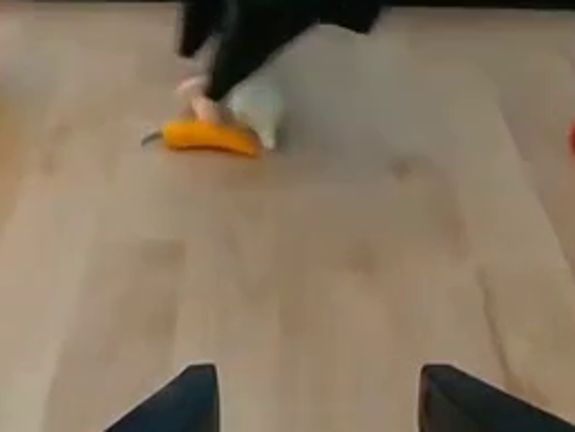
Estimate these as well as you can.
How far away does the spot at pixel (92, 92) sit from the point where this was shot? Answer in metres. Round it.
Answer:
Roughly 0.47 metres.
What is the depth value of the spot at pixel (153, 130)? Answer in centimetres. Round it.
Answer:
44 centimetres or so.
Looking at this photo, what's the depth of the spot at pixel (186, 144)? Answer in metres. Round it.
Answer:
Looks like 0.42 metres.
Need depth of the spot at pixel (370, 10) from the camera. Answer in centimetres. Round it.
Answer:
Approximately 34 centimetres.
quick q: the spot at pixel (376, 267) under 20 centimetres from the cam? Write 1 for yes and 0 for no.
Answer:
0
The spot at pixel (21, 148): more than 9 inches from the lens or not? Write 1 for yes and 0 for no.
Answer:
1
